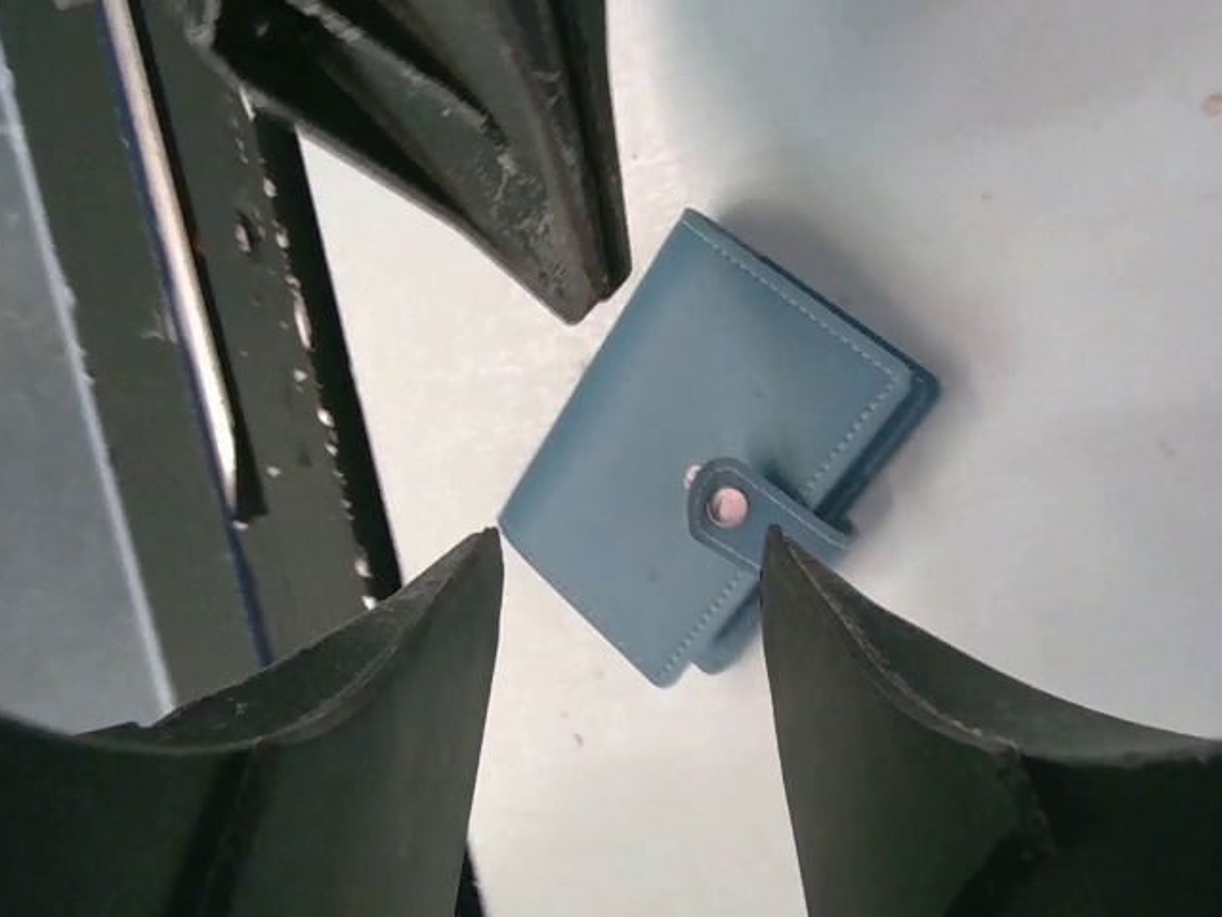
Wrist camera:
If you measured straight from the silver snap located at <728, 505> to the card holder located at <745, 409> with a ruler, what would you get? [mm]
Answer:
Between the silver snap located at <728, 505> and the card holder located at <745, 409>, the distance is 24mm.
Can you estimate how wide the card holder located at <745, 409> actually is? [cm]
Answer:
The card holder located at <745, 409> is roughly 8.2cm across.
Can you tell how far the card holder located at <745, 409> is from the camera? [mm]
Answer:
The depth of the card holder located at <745, 409> is 206mm.
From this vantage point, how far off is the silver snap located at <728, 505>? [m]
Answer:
The camera is separated from the silver snap located at <728, 505> by 0.205m.
